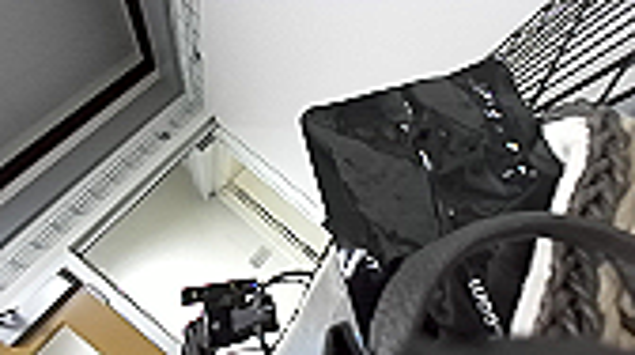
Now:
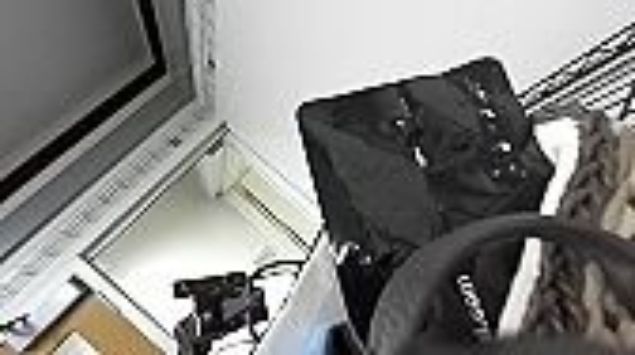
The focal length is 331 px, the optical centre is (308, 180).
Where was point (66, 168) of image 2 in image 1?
[58, 160]
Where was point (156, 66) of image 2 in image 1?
[145, 62]
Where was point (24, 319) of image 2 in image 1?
[13, 311]
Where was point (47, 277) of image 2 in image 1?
[37, 270]
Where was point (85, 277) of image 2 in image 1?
[74, 269]
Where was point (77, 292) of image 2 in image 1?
[67, 285]
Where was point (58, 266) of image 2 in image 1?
[50, 258]
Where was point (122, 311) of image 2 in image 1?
[113, 302]
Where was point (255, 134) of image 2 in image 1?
[243, 126]
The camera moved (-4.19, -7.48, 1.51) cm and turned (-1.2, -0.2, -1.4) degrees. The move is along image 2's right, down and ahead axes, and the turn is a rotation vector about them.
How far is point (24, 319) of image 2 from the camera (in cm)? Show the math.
Match in image 1: (13, 311)
Lens distortion: small
Corrected for the turn = (13, 311) rotated by (1.2, 0.2, 1.4) degrees = (14, 296)
Parallax in y = 296 - 319 = -23 px
Pixels from centre = 296 - 180 = 116 px
Depth = (focal length · move down - pixels from centre · move ahead) / parallax = (331 · (-7.48) - 116 · 1.51) / (-23) = (-2475.88 - 175.16) / (-23) = -2651.04 / (-23) = 115.3 cm
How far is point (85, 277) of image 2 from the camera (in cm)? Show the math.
Match in image 1: (74, 269)
Lens distortion: small
Corrected for the turn = (74, 269) rotated by (1.2, 0.2, 1.4) degrees = (75, 256)
Parallax in y = 256 - 277 = -21 px
Pixels from centre = 256 - 180 = 76 px
Depth = (focal length · move down - pixels from centre · move ahead) / parallax = (331 · (-7.48) - 76 · 1.51) / (-21) = (-2475.88 - 114.76) / (-21) = -2590.64 / (-21) = 123.4 cm
